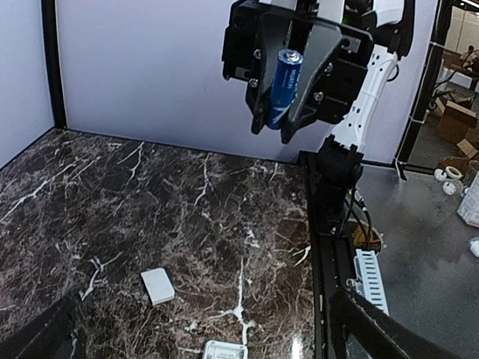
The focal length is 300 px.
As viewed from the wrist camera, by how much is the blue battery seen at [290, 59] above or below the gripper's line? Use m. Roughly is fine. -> Estimate: 0.07 meters up.
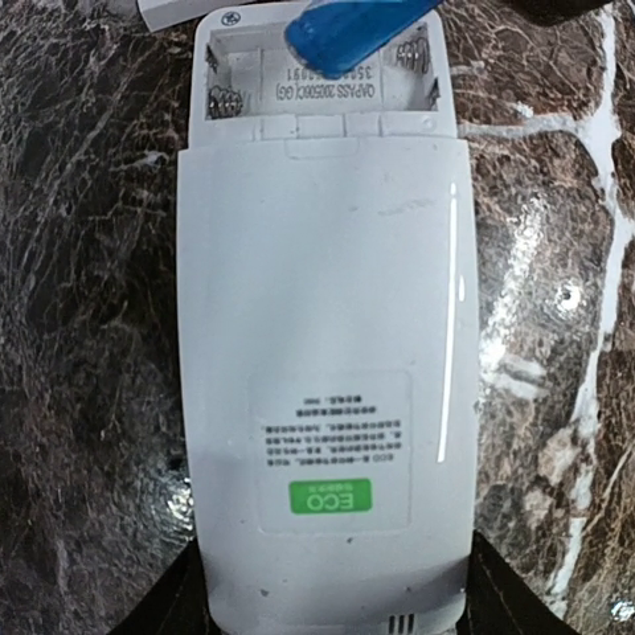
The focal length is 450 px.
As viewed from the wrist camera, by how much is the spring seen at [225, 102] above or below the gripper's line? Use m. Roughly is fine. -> Estimate: 0.09 meters up.
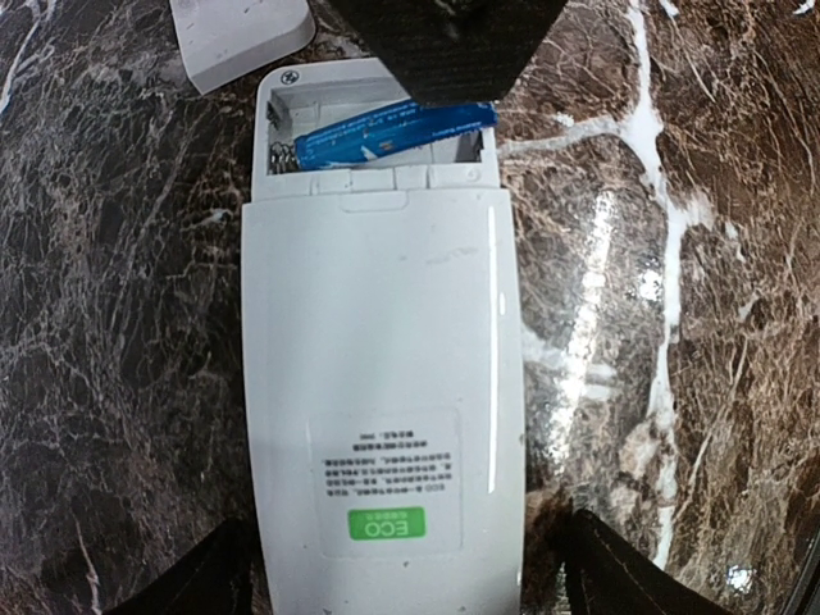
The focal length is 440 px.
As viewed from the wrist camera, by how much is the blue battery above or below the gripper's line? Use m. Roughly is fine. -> Estimate: 0.09 meters up.
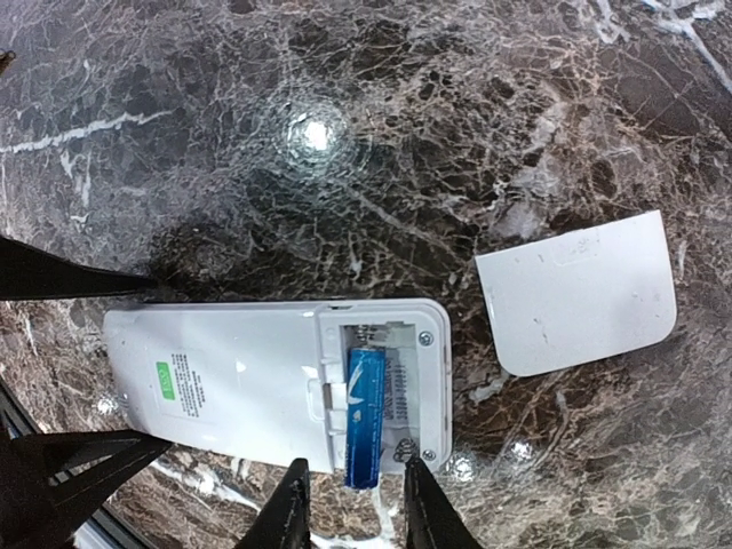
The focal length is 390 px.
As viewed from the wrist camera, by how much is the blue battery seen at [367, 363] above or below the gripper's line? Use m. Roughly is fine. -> Estimate: 0.02 meters up.
